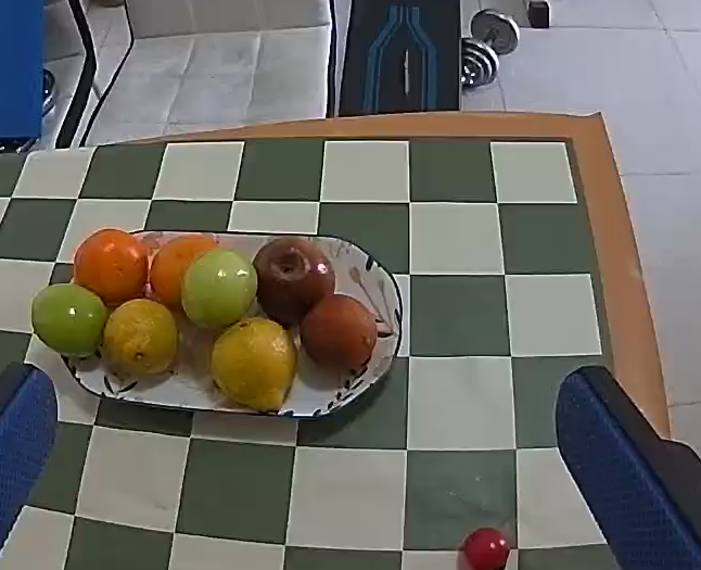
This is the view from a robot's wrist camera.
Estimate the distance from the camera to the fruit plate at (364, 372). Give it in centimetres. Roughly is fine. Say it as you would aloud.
fifty centimetres
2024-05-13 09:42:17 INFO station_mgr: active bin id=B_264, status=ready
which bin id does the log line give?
The active bin id is B_264.
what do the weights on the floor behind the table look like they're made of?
Shiny metal
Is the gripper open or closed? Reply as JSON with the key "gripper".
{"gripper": "open"}
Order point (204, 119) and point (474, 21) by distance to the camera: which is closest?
point (204, 119)
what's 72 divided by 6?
12
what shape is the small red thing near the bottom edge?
It looks round, like a small ball.
